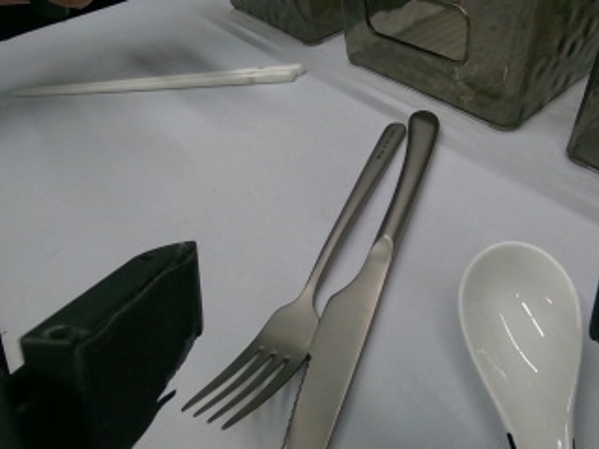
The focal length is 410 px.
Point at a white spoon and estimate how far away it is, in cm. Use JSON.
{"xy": [521, 328], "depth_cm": 14.1}
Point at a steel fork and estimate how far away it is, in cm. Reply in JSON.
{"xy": [302, 318], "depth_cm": 16.7}
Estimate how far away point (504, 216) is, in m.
0.192
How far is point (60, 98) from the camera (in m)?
0.338
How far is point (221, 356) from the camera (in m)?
0.161
